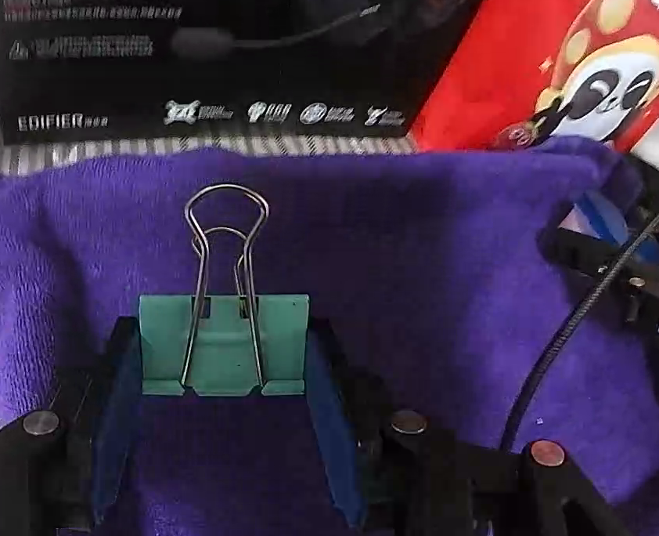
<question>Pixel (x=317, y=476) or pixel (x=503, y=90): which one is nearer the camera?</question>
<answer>I'd say pixel (x=317, y=476).</answer>
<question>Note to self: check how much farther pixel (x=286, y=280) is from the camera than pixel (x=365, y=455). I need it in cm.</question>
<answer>Something like 10.8 cm.</answer>
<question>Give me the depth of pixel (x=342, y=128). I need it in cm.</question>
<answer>Roughly 23.4 cm from the viewpoint.</answer>
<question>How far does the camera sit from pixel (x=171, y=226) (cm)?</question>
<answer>Roughly 15.8 cm.</answer>
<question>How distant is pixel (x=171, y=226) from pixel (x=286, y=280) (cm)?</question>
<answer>Just about 4.9 cm.</answer>
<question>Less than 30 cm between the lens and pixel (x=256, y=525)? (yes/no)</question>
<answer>Yes</answer>
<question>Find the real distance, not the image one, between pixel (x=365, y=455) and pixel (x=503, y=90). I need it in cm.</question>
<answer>roughly 20.4 cm</answer>
